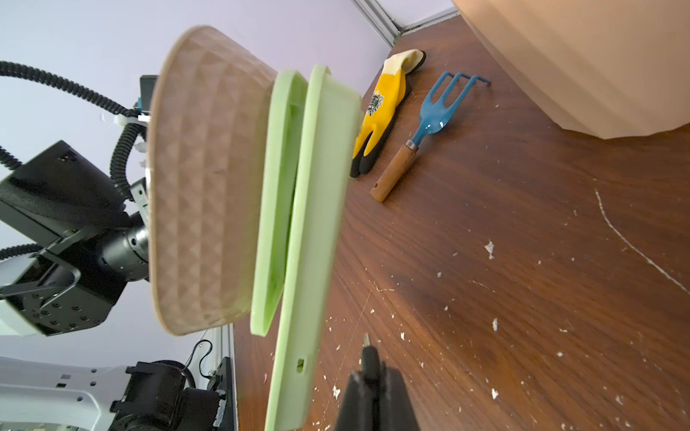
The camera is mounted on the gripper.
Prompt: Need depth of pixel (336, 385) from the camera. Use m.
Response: roughly 0.313 m

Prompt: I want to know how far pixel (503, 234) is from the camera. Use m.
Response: roughly 0.238 m

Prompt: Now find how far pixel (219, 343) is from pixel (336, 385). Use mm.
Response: roughly 442 mm

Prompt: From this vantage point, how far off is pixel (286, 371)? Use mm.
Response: roughly 142 mm

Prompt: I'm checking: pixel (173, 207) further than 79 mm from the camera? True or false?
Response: true

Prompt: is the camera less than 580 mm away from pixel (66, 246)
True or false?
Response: true

